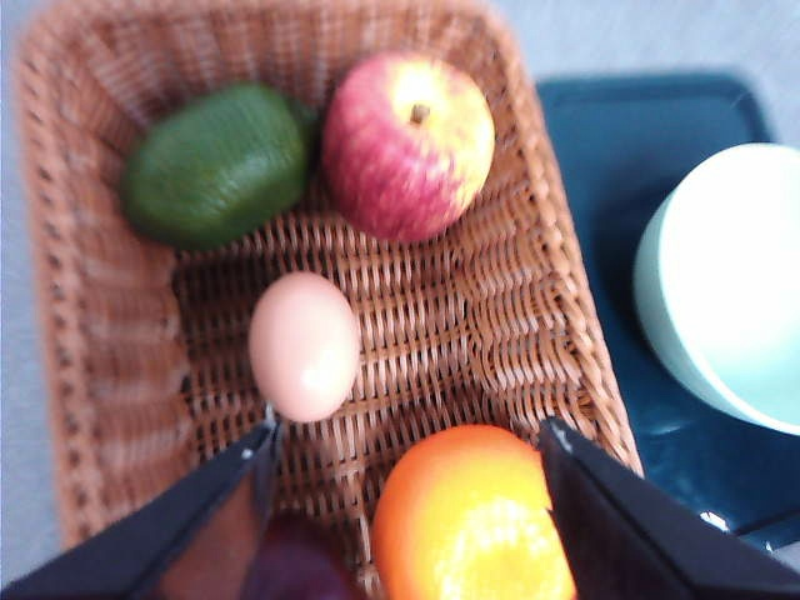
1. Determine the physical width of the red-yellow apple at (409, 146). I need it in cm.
I'd put it at 6.7 cm.
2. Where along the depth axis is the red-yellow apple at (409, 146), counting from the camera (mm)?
Looks like 209 mm.
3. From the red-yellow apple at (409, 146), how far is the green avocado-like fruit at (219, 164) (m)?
Approximately 0.069 m.
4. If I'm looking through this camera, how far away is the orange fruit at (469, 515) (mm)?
Somewhere near 198 mm.
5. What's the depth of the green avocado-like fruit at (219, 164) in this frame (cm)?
Approximately 20.7 cm.
